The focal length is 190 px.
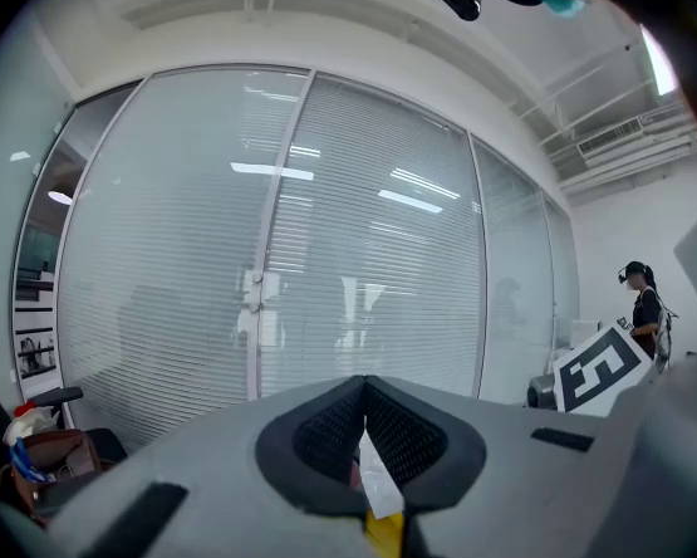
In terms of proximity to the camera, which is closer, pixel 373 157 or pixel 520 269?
pixel 373 157

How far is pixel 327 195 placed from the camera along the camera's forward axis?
68.2cm

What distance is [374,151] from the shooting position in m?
0.755

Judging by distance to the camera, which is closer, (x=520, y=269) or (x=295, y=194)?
(x=295, y=194)

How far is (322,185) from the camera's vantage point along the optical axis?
2.233 feet

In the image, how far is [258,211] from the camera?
61.3 cm

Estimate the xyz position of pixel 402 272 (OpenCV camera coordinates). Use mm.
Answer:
(212, -28, 725)

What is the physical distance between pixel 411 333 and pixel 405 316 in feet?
0.257

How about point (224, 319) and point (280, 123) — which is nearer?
point (224, 319)

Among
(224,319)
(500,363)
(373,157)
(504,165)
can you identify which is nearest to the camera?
(224,319)

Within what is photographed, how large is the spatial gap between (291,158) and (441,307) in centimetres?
86.5

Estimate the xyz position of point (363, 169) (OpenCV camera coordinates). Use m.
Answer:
(0.058, -0.462, 0.731)

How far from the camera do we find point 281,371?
587 millimetres

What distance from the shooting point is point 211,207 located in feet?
1.861

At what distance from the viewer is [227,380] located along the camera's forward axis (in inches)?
21.15

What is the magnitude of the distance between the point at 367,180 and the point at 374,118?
0.402m

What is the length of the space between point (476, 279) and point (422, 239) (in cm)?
37.1

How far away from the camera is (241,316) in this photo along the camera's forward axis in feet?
1.873

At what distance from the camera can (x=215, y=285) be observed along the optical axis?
55.6 cm

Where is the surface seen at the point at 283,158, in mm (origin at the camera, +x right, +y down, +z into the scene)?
(-257, -462, 650)

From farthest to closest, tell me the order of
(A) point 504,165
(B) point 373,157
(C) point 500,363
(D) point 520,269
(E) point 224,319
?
(A) point 504,165 > (D) point 520,269 > (C) point 500,363 > (B) point 373,157 > (E) point 224,319

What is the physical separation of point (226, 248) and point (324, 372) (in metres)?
0.537

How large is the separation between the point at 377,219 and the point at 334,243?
0.659 ft
